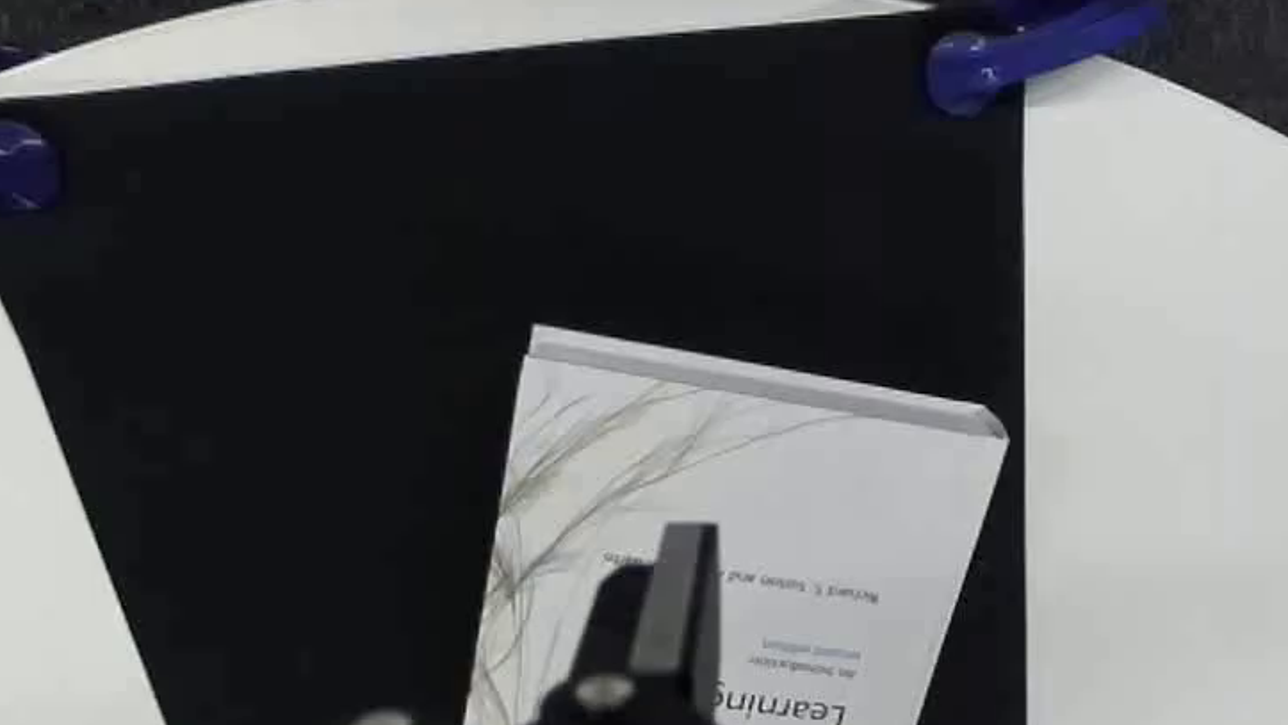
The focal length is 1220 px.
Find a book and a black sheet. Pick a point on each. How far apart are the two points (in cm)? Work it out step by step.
Book: pixel (836, 471), depth ~ 46.0 cm
Black sheet: pixel (298, 262), depth ~ 44.2 cm
Offset in the image plane ~ 21.0 cm
Depth offset = 46.0 - 44.2 = 1.8 cm
Straight-line distance = sqrt(offset in the image plane**2 + depth offset**2) = sqrt(21.0**2 + 1.8**2) = 21.1 cm
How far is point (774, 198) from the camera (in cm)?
45.3
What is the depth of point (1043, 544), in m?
0.529
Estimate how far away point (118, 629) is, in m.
0.496
